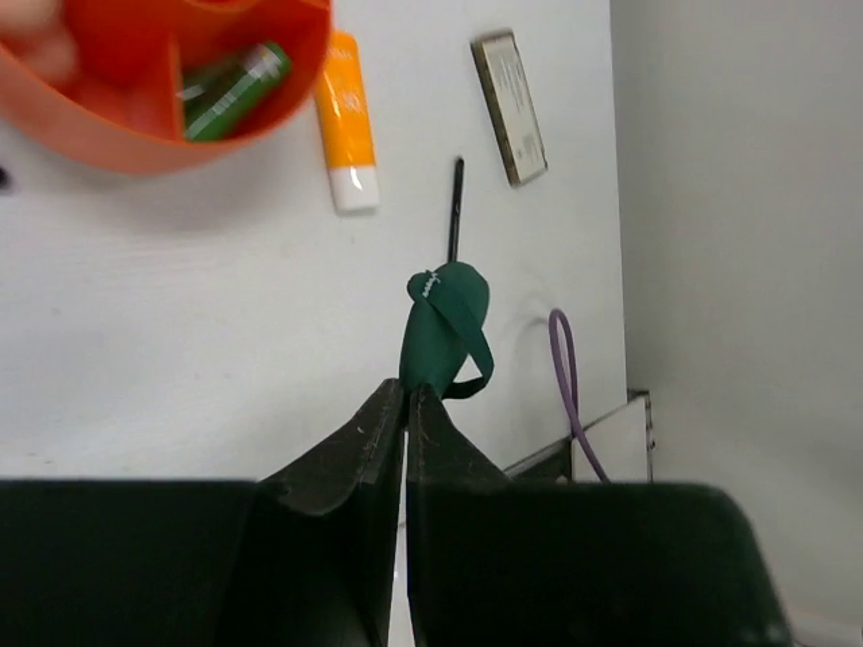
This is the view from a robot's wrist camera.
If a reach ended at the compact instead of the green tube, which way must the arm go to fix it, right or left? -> left
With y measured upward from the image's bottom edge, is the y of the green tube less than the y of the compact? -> no
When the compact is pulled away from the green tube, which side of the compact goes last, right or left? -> left
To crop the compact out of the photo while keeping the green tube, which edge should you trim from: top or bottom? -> bottom
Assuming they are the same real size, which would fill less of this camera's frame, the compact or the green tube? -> the green tube
